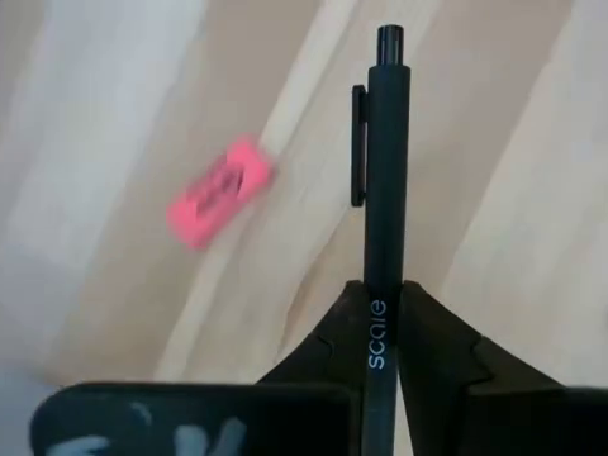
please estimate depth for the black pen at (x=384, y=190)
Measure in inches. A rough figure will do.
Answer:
Roughly 4 in
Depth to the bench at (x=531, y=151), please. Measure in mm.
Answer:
Roughly 158 mm
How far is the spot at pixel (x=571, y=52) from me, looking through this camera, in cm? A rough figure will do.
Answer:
Roughly 16 cm
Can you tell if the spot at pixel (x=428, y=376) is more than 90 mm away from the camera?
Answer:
Nope
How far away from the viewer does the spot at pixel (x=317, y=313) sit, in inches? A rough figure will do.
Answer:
Roughly 7 in
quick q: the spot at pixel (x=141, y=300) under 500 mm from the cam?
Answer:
Yep
